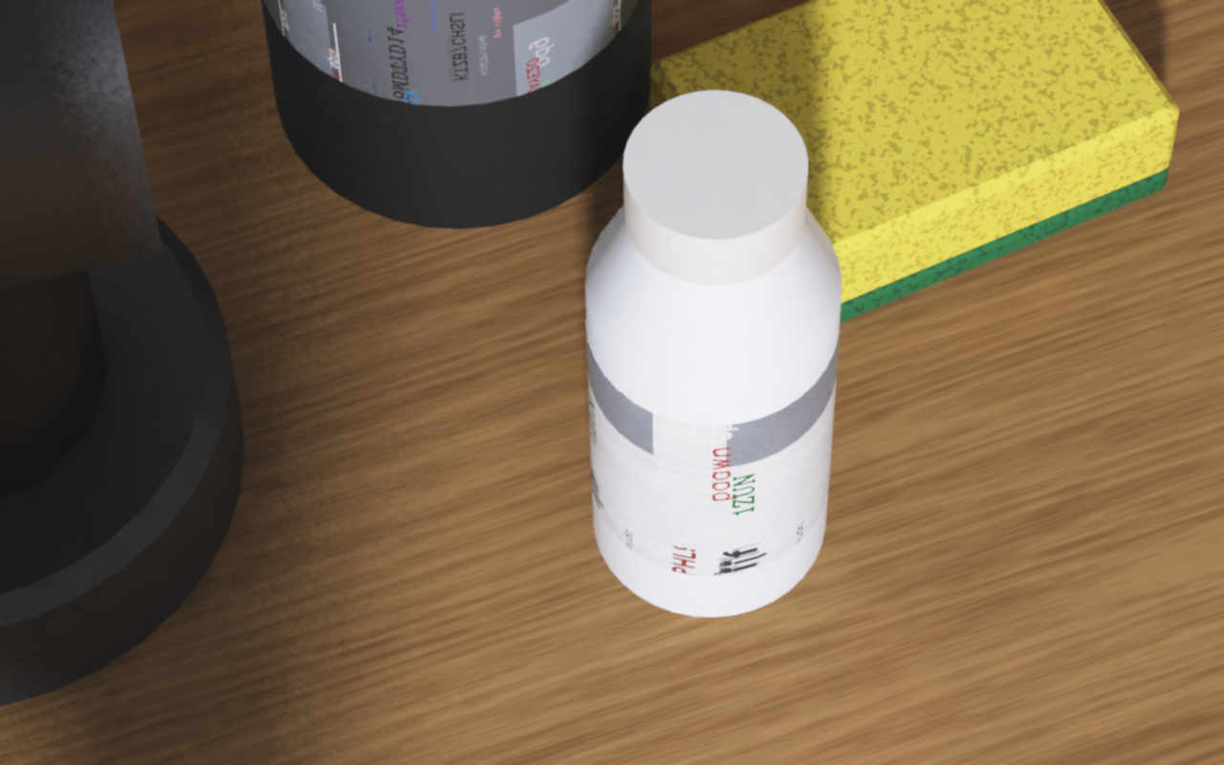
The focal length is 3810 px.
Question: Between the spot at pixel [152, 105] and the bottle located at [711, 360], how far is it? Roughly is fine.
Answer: 7 inches

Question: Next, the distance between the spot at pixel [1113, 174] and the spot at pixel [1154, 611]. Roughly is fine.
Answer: 4 inches

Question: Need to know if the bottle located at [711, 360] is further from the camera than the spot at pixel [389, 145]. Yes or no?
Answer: No

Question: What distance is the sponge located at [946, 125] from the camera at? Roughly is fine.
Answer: 29 inches

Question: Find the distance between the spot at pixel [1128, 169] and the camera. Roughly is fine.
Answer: 29 inches

